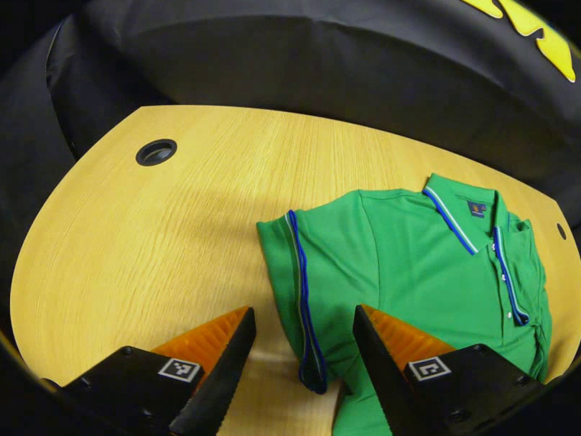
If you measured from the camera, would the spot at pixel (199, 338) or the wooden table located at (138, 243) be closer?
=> That's the spot at pixel (199, 338).
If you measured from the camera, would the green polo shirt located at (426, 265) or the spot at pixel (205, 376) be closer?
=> That's the spot at pixel (205, 376).
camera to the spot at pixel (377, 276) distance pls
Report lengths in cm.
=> It's about 17 cm away.
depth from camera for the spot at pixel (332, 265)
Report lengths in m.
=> Roughly 0.17 m from the viewpoint.
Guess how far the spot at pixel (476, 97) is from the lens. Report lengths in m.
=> Around 0.21 m.
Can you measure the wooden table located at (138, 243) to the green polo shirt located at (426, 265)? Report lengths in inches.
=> Best guess: 10 in.
